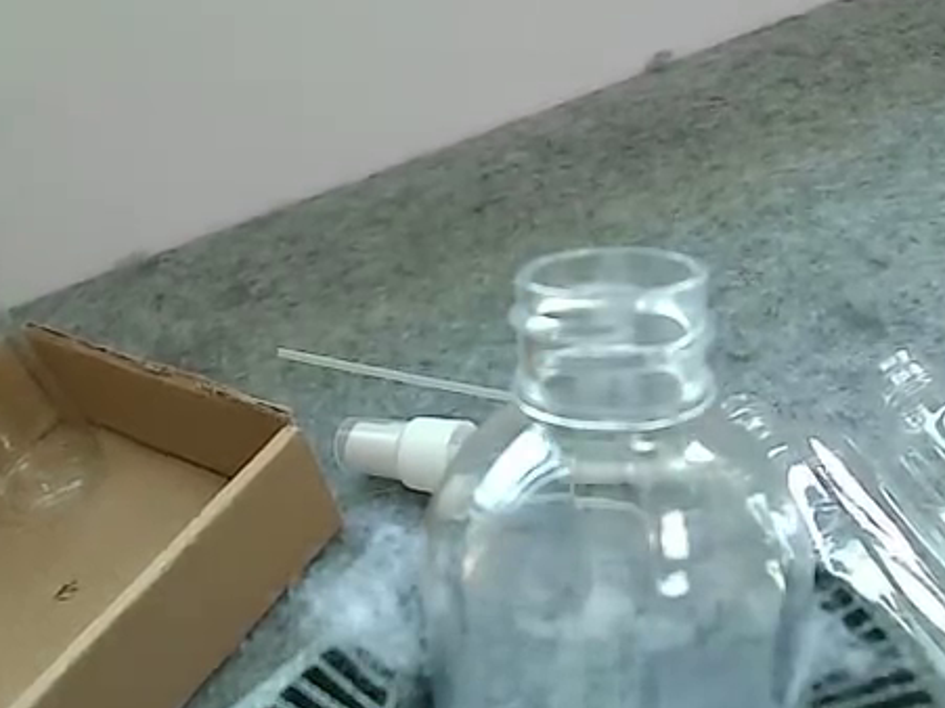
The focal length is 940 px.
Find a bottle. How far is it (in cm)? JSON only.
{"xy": [608, 570], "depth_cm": 10.7}
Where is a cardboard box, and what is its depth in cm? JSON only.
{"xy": [63, 690], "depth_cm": 21.2}
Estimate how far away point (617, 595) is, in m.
0.11
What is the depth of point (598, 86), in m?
0.46
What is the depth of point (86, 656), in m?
0.21
